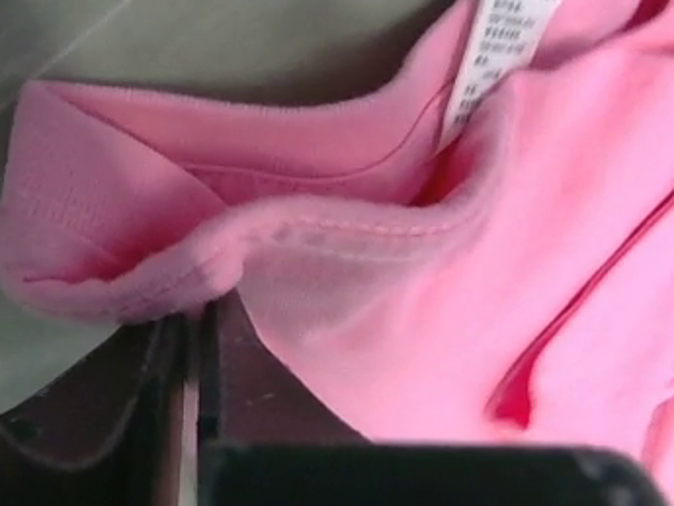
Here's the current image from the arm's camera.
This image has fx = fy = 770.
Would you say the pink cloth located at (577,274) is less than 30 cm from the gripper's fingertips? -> Yep.
